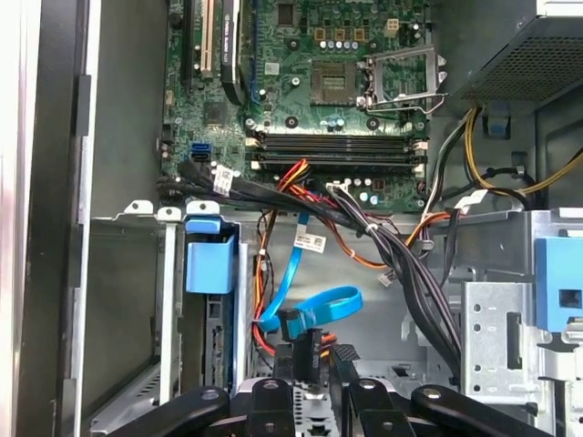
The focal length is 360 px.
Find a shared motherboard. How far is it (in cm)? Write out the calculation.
Position in the image: (278, 82)
Edge pixels: (166, 88), (428, 107)
Apparent size = √((428 - 166)² + (107 - 88)²) = 263 px
True size ≈ 24.1 cm
Depth = focal length · true size / apparent size = 360 · 24.1 / 263 = 33.0 cm
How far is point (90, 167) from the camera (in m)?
0.183
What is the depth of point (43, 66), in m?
0.178
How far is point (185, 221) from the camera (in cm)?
19.5
